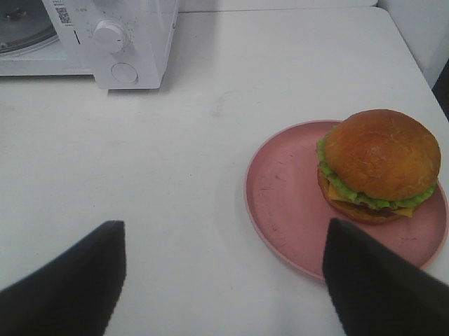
1. sideways and vertical correction to aim the gripper at the white microwave at (137, 42), in inches? Return JSON. Count left and up as positive.
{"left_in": 4.2, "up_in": 1.8}
2. sideways and vertical correction to aim the gripper at the round button at (124, 73), in inches? Return JSON. Count left and up as positive.
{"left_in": 5.2, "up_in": 0.1}
3. sideways and vertical correction to aim the gripper at the knob at (111, 36), in inches? Return JSON. Count left and up as positive.
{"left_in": 5.2, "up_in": 2.1}
4. Determine if the end effector, advanced 25 inches along its pointing direction, would still be short of the knob at (111, 36). Return JSON.
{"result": false}
5. What is the Euclidean distance from the gripper fingertips to the pink plate at (280, 203), in inches? Return JSON.
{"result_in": 11.2}
6. Find the distance between the burger at (379, 164) and the camera. Give it in inches. Return JSON.
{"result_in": 12.2}
